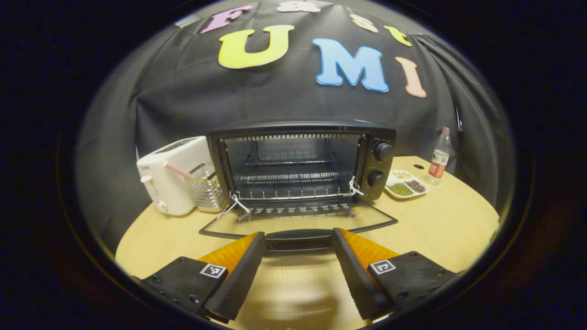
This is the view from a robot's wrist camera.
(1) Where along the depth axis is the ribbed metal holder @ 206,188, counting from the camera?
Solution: approximately 30 cm
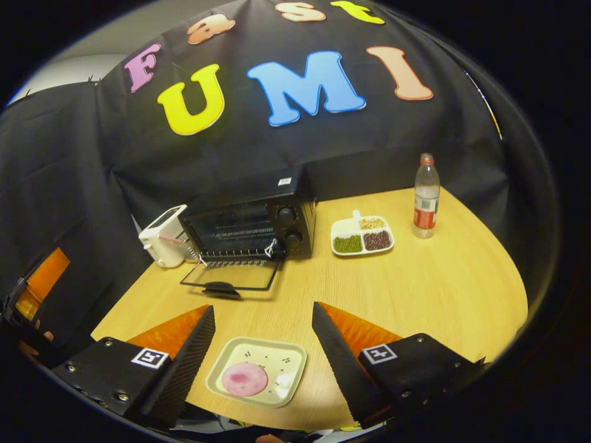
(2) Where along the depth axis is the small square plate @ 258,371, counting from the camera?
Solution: approximately 22 cm
